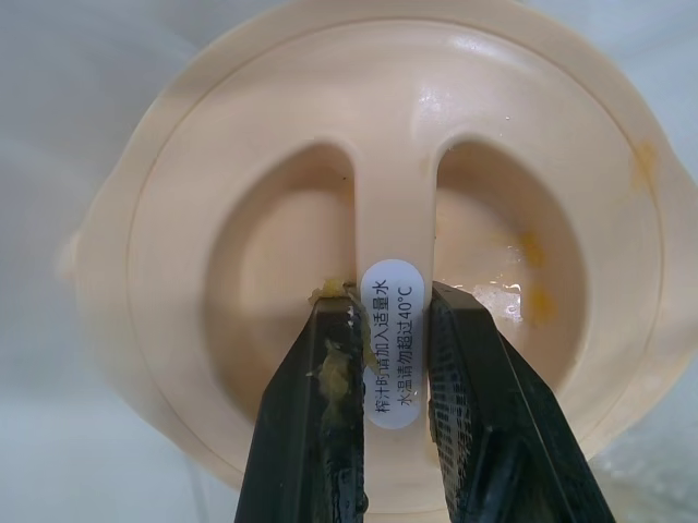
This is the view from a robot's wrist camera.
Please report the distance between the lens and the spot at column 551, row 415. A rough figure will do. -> 6 centimetres
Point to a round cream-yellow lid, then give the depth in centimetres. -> column 272, row 163, 9 centimetres
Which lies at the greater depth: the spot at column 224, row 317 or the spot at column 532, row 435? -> the spot at column 224, row 317
